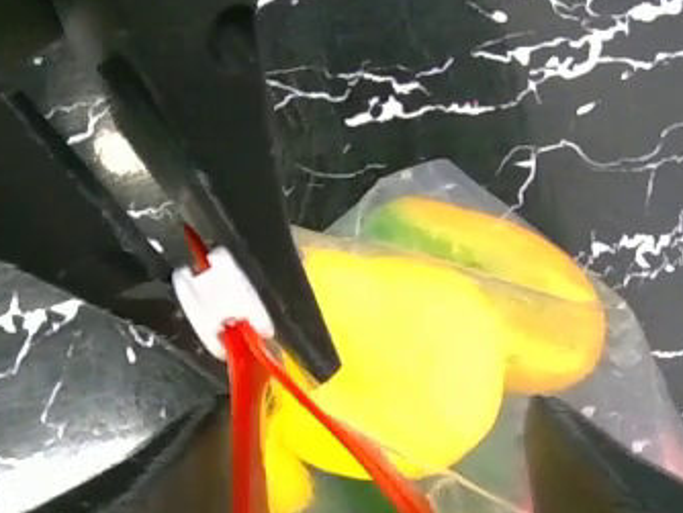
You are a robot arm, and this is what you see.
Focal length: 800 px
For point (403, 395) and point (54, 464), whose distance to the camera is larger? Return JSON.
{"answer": "point (54, 464)"}

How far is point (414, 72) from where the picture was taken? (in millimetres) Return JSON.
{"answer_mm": 368}

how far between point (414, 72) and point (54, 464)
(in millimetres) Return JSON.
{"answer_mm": 228}

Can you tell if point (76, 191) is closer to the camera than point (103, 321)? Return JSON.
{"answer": true}

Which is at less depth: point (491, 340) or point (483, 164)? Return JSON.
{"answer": "point (491, 340)"}

